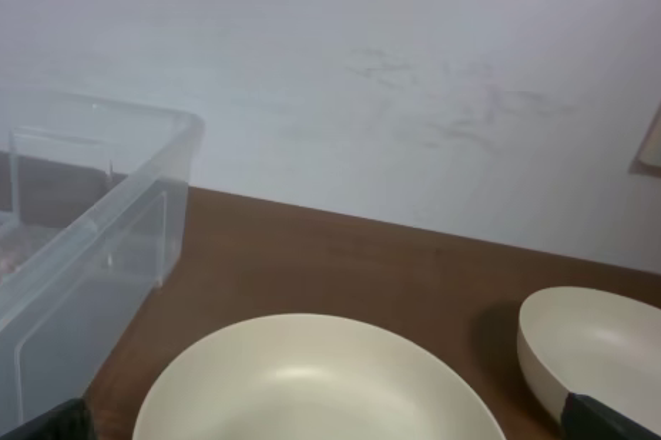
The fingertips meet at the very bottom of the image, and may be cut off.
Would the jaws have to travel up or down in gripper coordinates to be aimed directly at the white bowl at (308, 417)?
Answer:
down
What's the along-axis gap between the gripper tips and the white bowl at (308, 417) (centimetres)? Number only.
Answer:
16.2
